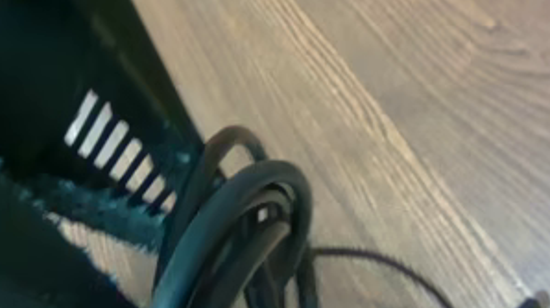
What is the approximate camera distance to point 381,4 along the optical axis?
62.2 centimetres

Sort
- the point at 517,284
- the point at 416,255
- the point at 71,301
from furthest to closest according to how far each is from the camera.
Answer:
the point at 416,255 > the point at 517,284 > the point at 71,301

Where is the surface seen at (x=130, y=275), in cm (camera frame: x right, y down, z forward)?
(-14.7, 12.4, 59.0)

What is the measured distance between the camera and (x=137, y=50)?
0.399 feet

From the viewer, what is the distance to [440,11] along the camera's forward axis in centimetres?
59.5

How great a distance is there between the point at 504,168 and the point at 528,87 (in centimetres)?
7.5

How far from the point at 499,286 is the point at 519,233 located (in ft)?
0.145

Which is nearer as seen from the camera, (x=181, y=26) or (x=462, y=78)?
(x=462, y=78)

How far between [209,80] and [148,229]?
523mm

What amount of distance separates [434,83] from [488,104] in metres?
0.049

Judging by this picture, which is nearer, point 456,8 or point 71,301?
point 71,301

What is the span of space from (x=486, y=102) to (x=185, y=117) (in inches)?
17.92

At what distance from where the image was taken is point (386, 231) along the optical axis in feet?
1.690

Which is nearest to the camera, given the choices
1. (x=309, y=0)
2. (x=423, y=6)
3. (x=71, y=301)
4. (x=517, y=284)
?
(x=71, y=301)

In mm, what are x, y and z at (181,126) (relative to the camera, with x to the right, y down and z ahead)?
(-20, -6, 126)

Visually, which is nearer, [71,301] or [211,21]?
[71,301]

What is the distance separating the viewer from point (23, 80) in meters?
0.120

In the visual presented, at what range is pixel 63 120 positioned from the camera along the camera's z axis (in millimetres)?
128

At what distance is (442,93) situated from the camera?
0.556 meters

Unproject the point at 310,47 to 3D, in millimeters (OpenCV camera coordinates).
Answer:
(33, -108, 627)

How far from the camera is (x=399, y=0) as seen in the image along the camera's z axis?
2.021 feet

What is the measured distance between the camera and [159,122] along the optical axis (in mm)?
122
